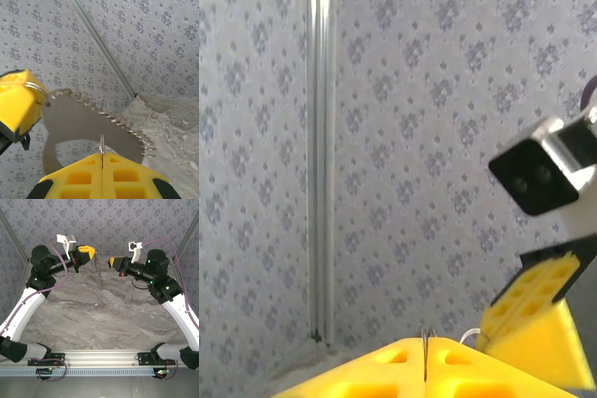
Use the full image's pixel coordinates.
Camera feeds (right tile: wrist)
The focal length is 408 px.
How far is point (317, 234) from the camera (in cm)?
88.0
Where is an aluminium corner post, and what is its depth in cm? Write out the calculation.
Position in the image: (320, 147)
Endpoints: (307, 153), (334, 153)
Span in the image = 334 − 307 = 27 px
True span ≈ 5.4 cm
Distance = focal length × true span ÷ span in the image = 408 × 5.4 ÷ 27 = 81.6 cm
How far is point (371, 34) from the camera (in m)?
0.75
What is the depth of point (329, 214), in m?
0.88
